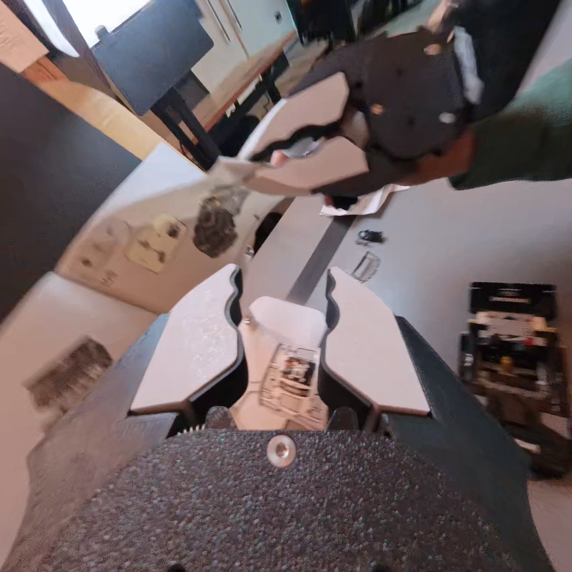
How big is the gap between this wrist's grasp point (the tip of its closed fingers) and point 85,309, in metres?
0.149

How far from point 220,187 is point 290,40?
6.669 ft

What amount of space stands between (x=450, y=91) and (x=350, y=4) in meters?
3.667

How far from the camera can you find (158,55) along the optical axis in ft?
1.086

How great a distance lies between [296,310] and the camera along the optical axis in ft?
1.329

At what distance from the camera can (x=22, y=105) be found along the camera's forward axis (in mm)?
192

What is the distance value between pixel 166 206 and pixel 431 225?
36.1 centimetres

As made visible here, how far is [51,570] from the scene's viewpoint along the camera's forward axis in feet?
0.117

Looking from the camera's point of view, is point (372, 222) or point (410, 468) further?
point (372, 222)

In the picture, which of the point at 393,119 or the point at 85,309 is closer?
the point at 393,119

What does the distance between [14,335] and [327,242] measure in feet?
1.355

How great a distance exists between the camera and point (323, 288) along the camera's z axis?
40.7 cm

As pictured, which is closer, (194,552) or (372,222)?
(194,552)

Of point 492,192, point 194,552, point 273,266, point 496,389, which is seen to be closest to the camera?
point 194,552

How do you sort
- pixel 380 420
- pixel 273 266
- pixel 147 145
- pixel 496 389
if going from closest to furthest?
pixel 380 420 < pixel 496 389 < pixel 147 145 < pixel 273 266

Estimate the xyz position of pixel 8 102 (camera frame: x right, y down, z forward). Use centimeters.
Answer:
(-21.6, -14.3, 18.7)

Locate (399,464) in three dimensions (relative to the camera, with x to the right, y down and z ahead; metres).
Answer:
(0.022, 0.035, 0.047)

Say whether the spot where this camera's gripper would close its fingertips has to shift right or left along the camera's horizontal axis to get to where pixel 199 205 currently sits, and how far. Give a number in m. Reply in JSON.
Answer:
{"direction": "left", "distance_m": 0.081}

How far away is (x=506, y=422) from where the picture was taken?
19.9 cm

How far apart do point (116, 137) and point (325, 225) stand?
1.162 ft

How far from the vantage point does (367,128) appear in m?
0.171

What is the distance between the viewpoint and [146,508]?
0.041 metres

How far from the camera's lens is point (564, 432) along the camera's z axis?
18.4 cm

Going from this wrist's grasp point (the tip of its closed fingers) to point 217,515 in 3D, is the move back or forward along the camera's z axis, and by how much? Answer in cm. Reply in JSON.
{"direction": "back", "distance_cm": 10.3}

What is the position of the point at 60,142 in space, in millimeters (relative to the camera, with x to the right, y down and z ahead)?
(-190, -121, 202)

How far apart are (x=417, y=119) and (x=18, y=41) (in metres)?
2.308

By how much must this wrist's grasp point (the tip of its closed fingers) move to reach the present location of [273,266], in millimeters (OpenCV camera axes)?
(-26, -31, 358)
